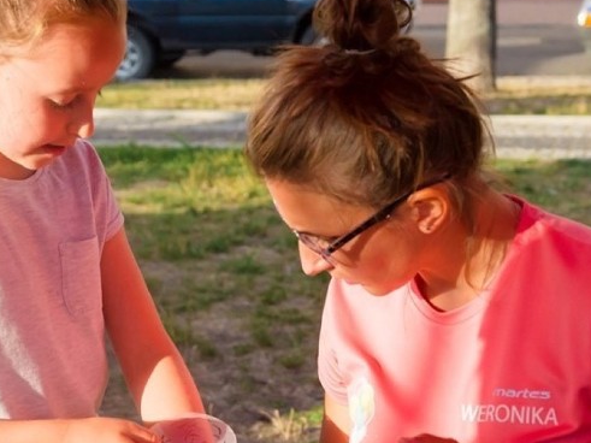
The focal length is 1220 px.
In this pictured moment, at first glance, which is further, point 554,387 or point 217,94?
point 217,94

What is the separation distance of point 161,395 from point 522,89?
380 inches

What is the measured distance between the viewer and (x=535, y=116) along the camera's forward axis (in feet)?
32.0

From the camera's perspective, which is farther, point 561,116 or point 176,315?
point 561,116

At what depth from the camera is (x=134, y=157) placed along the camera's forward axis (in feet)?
27.3

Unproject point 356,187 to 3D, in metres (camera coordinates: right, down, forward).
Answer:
(0.09, -0.05, 1.82)

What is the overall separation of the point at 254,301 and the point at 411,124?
3.66 m

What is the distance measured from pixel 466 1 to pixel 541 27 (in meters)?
8.45

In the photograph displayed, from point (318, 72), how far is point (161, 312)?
356 cm

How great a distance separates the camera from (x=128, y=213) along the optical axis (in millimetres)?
6848

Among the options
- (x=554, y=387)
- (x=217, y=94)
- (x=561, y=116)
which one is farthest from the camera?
(x=217, y=94)

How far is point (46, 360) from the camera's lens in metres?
2.03

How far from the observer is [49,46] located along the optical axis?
187cm

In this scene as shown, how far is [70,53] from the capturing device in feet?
6.17

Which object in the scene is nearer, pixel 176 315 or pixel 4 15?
pixel 4 15

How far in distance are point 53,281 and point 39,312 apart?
6cm

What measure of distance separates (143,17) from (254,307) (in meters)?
8.44

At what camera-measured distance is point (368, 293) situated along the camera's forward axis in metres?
1.97

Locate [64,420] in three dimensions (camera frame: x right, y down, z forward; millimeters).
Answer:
(-344, 297, 1809)

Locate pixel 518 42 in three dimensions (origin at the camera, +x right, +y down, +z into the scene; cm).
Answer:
(303, -244, 1681)

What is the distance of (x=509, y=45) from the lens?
16.6 meters

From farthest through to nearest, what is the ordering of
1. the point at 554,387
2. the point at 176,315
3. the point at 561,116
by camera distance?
1. the point at 561,116
2. the point at 176,315
3. the point at 554,387

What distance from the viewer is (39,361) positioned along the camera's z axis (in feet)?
6.62
